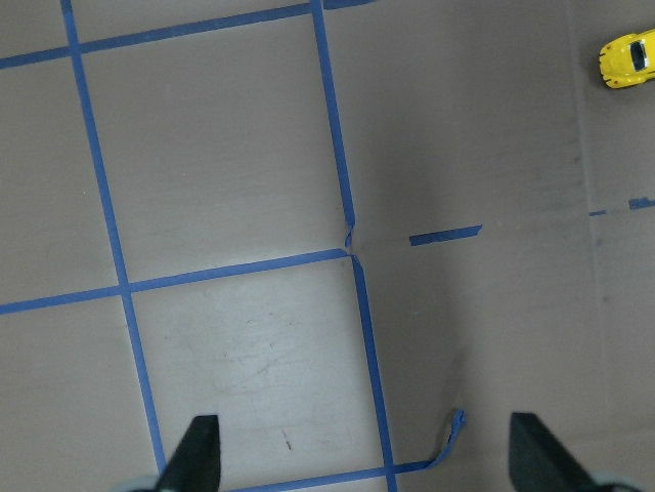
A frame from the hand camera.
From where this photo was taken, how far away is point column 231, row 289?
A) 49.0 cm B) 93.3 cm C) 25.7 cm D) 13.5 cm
A

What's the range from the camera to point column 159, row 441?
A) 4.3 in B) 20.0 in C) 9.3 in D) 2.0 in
B

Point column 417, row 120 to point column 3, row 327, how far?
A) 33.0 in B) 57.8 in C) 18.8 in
C

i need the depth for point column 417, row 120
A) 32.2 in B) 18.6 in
B

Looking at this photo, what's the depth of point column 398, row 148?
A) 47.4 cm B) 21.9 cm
A

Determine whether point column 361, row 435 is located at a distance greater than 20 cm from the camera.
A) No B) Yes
B

